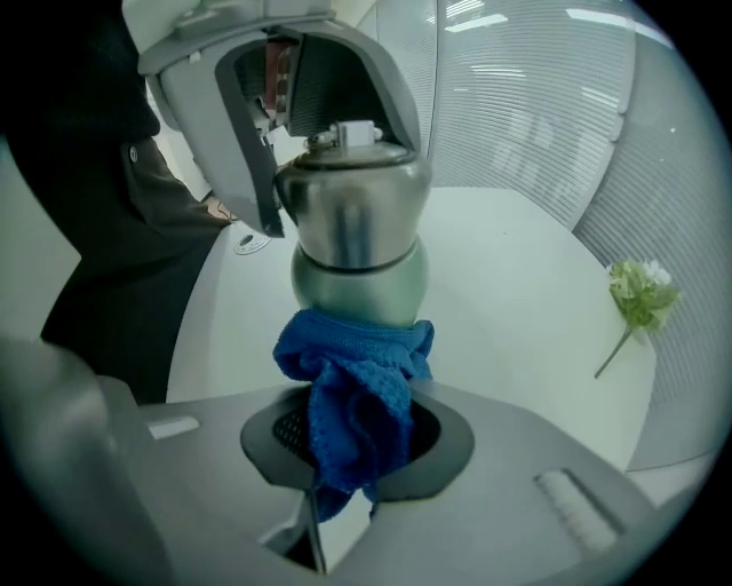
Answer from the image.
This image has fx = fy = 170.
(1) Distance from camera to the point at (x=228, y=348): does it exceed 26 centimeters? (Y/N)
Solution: N.
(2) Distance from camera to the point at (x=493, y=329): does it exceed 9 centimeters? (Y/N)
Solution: Y.
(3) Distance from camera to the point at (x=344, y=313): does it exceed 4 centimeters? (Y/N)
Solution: Y.
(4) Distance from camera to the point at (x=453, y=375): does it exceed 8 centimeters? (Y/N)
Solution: Y.
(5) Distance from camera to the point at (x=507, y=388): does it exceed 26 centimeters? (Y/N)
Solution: N.
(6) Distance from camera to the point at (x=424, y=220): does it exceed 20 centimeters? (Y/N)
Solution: Y.
